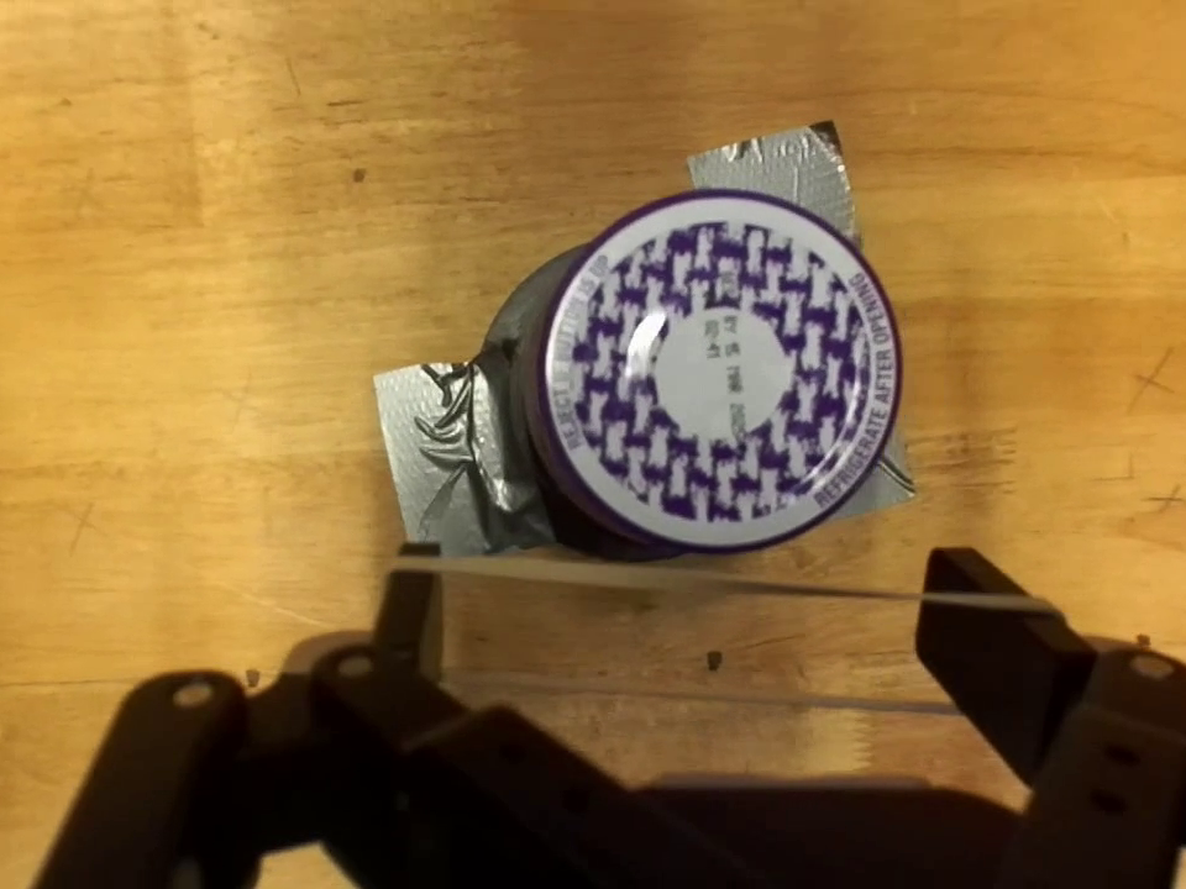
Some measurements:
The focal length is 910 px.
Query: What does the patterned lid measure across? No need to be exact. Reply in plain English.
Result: Approximately 6cm.
